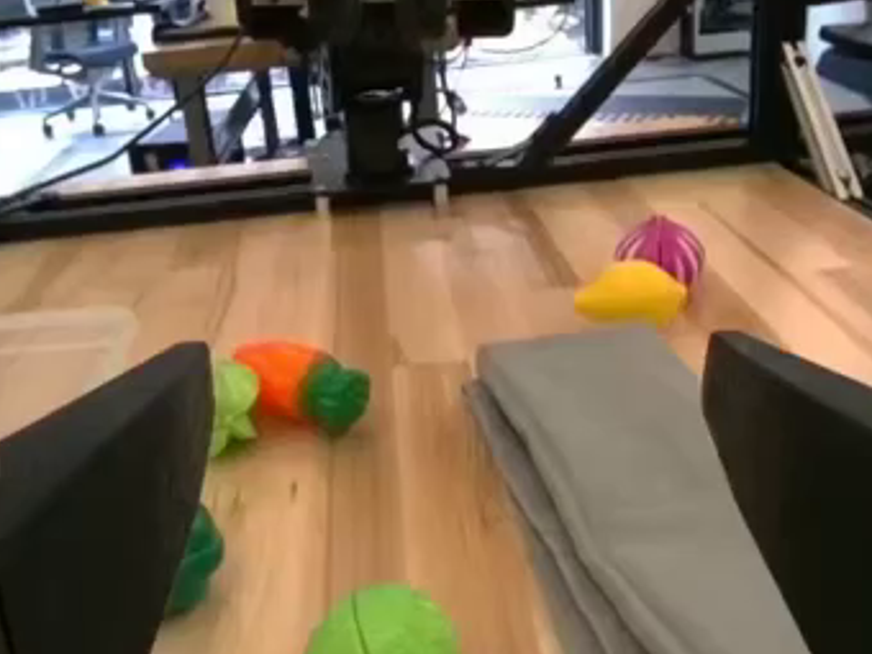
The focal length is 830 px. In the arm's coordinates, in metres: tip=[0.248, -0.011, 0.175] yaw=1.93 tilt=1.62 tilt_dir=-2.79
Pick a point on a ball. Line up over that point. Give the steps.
Ball: at (383, 639)
Spot straight below the gripper: below the image
Error right in the image ≈ -0.021 m
Error up in the image ≈ 0.107 m
Image right, in the arm's axes = (cos(yaw), sin(yaw)) = (cos(1.93), sin(1.93)) = (-0.352, 0.936)
Image up, in the arm's axes = (-sin(yaw), cos(yaw)) = (-0.936, -0.352)
Move = error right × image right + error up × image up = -0.021 × (-0.352, 0.936) + 0.107 × (-0.936, -0.352) = (-0.093, -0.057) m
Target = tip + move = (0.248, -0.011) + (-0.093, -0.057) = (0.155, -0.068) m
Length of the move = √((-0.093)² + (-0.057)²) = 0.109 m
Lined up to begin with (within 0.02 m)? 0.109 ≥ 0.02, so no
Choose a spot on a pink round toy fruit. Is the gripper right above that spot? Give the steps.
Pink round toy fruit: at (662, 242)
Spot straight below the gripper: below the image
Error right in the image ≈ 0.159 m
Error up in the image ≈ 0.398 m
Image right, in the arm's axes = (cos(yaw), sin(yaw)) = (cos(1.93), sin(1.93)) = (-0.352, 0.936)
Image up, in the arm's axes = (-sin(yaw), cos(yaw)) = (-0.936, -0.352)
Move = error right × image right + error up × image up = 0.159 × (-0.352, 0.936) + 0.398 × (-0.936, -0.352) = (-0.428, 0.009) m
Target = tip + move = (0.248, -0.011) + (-0.428, 0.009) = (-0.180, -0.002) m
Length of the move = √((-0.428)² + 0.009²) = 0.428 m
Lined up (within 0.02 m)? 0.428 ≥ 0.02, so no
